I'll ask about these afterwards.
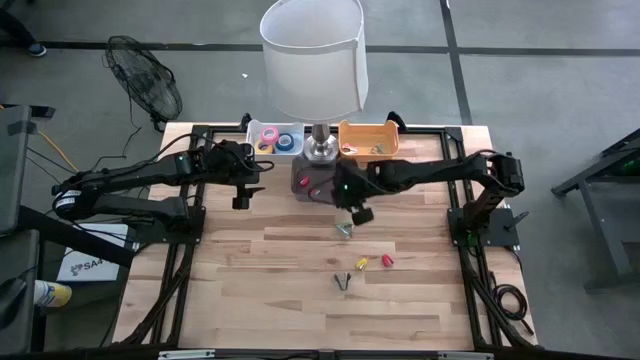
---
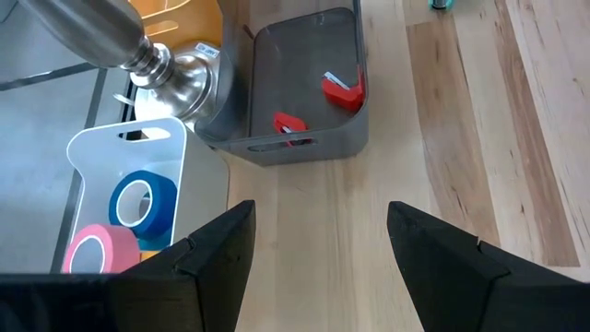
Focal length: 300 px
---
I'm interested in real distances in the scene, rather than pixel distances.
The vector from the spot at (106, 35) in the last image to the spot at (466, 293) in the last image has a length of 10.7 in.
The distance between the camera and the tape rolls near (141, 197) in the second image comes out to 10.9 in.
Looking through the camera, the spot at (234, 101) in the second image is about 12.3 in away.
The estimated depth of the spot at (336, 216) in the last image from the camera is 10.4 in.
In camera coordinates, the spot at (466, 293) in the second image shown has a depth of 2.5 in.
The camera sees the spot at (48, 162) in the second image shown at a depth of 67.7 in.
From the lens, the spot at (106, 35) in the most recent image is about 8.8 in away.
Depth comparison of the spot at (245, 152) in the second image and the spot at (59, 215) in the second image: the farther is the spot at (59, 215) in the second image.
